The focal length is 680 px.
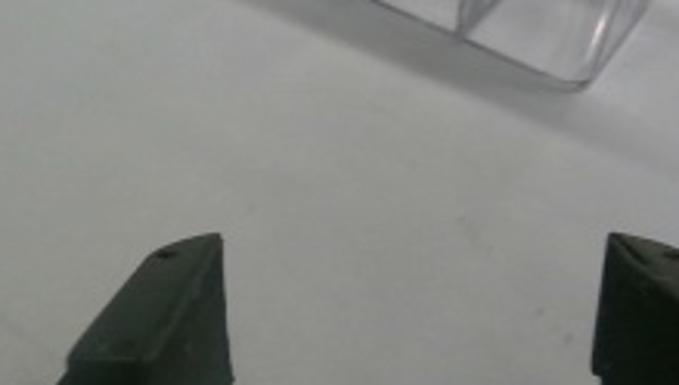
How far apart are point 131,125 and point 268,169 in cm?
4.6

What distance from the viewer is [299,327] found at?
16.3cm

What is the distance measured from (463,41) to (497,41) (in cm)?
1.1

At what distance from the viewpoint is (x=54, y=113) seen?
21.1cm

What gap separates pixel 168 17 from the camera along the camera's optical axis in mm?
237

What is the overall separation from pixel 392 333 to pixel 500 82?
0.093 meters

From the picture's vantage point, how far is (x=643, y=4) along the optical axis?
0.232 metres

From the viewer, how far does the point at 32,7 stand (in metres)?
0.243

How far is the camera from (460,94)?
0.687ft

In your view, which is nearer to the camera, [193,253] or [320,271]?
[193,253]

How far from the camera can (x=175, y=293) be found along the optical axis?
8.1 cm

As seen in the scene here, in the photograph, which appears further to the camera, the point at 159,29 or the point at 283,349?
the point at 159,29

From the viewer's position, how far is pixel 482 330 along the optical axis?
16.1cm

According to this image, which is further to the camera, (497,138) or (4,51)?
(4,51)

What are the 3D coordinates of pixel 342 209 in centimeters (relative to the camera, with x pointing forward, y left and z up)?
(18.5, -0.1, -0.5)

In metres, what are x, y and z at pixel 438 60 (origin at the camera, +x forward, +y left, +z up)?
(0.219, -0.032, 0.042)

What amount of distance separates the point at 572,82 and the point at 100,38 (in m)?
0.154

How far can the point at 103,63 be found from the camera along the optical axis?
0.224 m

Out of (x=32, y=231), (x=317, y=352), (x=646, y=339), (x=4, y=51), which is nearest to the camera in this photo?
(x=646, y=339)

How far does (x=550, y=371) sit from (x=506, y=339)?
12mm

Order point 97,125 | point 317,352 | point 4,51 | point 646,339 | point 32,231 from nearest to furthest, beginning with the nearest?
point 646,339, point 317,352, point 32,231, point 97,125, point 4,51

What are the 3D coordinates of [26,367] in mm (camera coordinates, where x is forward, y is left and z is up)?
(160, 75, -42)

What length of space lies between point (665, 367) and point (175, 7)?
8.07 inches
